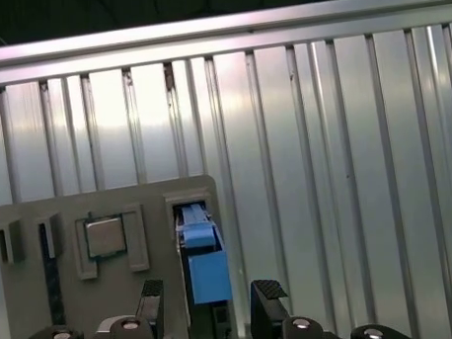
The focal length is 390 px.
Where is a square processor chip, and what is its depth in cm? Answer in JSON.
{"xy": [106, 237], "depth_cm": 35.3}
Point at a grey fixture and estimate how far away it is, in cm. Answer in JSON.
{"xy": [24, 300], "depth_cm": 35.7}
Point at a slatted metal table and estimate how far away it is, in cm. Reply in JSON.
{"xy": [344, 152], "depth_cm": 38.3}
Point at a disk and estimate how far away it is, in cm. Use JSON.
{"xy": [208, 273], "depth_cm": 21.3}
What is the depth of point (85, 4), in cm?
121.0
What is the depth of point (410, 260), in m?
0.379
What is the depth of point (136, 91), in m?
0.376
